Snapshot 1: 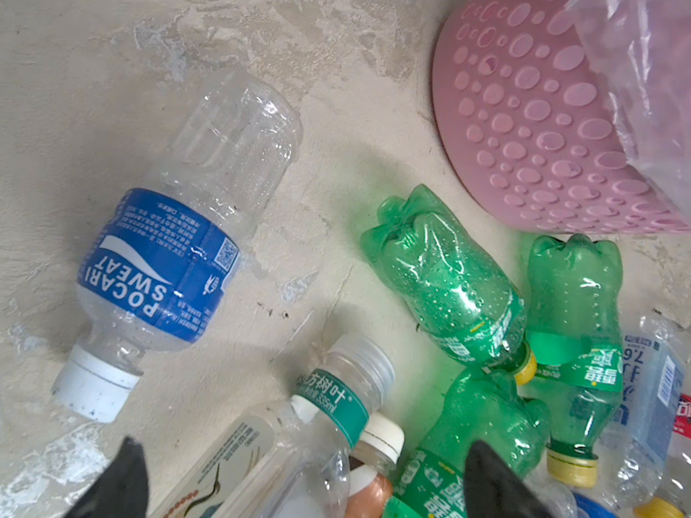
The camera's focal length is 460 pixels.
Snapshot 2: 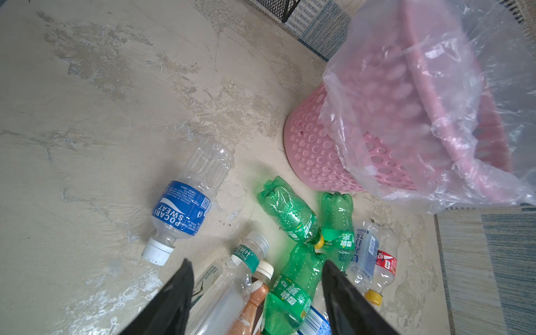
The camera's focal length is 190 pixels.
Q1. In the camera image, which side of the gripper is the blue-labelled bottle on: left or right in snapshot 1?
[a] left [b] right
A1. a

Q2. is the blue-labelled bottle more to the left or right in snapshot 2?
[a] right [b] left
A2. b

